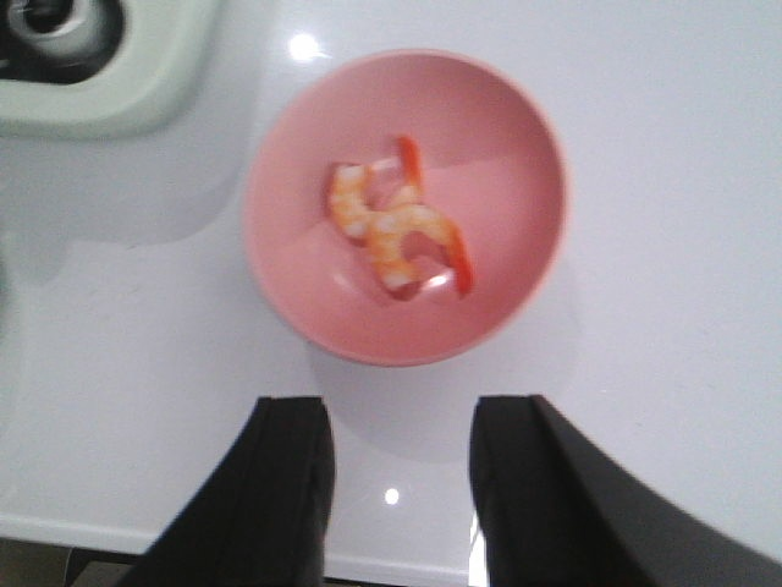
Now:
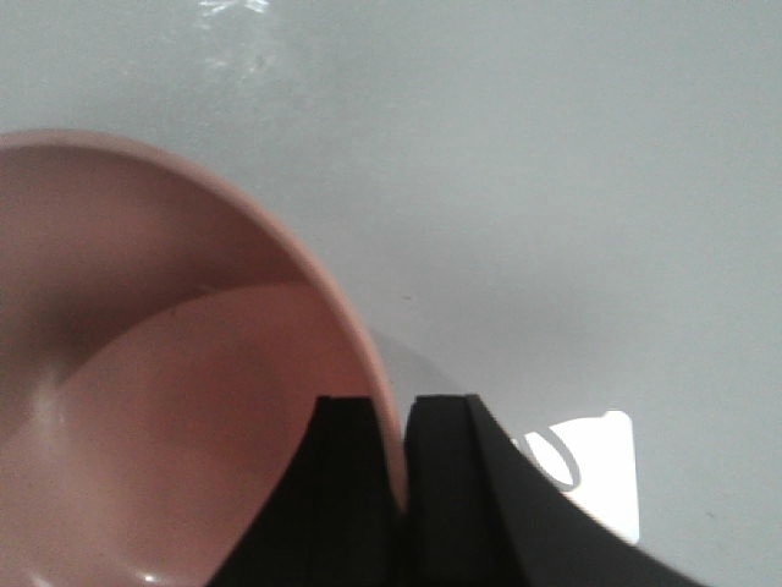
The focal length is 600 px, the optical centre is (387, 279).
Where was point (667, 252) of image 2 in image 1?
[699, 186]
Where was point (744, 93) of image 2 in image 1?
[756, 106]
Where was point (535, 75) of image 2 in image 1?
[634, 73]
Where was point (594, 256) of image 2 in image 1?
[654, 180]
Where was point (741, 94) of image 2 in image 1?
[754, 106]
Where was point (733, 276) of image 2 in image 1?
[737, 207]
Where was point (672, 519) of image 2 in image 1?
[680, 344]
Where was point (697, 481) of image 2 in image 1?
[698, 323]
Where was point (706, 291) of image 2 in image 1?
[719, 212]
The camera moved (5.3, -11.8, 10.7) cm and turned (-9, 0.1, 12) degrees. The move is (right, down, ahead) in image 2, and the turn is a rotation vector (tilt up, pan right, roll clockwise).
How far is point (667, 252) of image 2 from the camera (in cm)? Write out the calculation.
Match in image 1: (699, 186)
Lens distortion: small
With the camera's turn undone = (699, 186) rotated by (9, -0.1, -12) degrees = (675, 20)
Shift in y = 20 − 252 = -232 px
Pixels from centre = 20 − 279 = -259 px
Depth = (focal length × move down − pixels from centre × move ahead) / shift = (600 × (-11.8) − (-259) × 10.7) / (-232) = (-7080 − (-2771.3)) / (-232) = -4308.7 / (-232) = 18.6 cm
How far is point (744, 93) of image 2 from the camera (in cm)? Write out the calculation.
Match in image 1: (756, 106)
Lens distortion: small
With the camera's turn undone = (756, 106) rotated by (9, -0.1, -12) degrees = (724, -81)
Shift in y = -81 − 93 = -174 px
Pixels from centre = -81 − 279 = -360 px
Depth = (focal length × move down − pixels from centre × move ahead) / shift = (600 × (-11.8) − (-360) × 10.7) / (-174) = (-7080 − (-3852)) / (-174) = -3228 / (-174) = 18.6 cm
